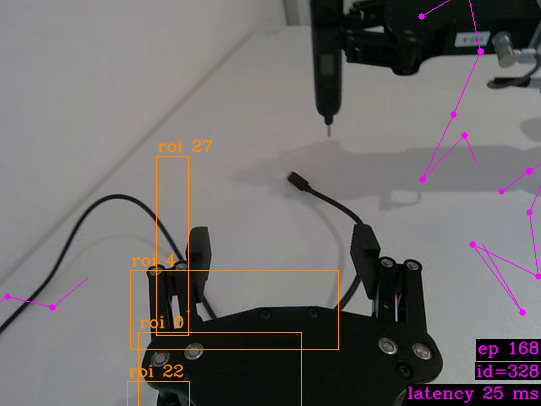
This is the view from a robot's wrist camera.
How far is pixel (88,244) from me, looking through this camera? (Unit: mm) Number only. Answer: 407
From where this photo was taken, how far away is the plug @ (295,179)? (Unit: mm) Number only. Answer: 410
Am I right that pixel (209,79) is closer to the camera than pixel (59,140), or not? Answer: No
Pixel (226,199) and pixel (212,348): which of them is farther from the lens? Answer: pixel (226,199)
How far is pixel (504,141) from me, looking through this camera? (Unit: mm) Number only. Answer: 375
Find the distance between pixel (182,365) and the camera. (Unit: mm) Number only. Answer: 104
